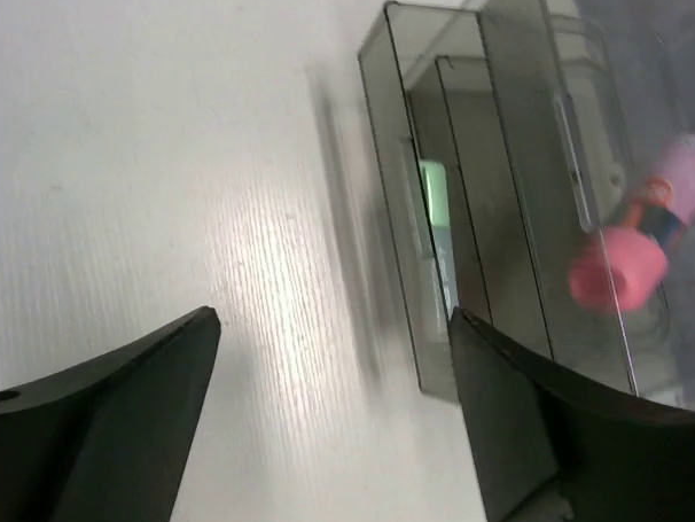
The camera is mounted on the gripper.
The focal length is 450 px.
Find the distance between the point at (237, 133) and the camera. (Unit: inches) A rough figure will do.
13
Could you check which is nearer to the camera, the point at (93, 513) or the point at (267, 513)?
point at (93, 513)
How much distance separates the camera from the point at (56, 291)? (Unit: inches) A rough figure will do.
11
depth of the point at (419, 480)
(Unit: inches) A rough figure will do.
13
The point at (348, 314) is how far from the point at (419, 480)? (Unit: inches) A rough figure will do.
5
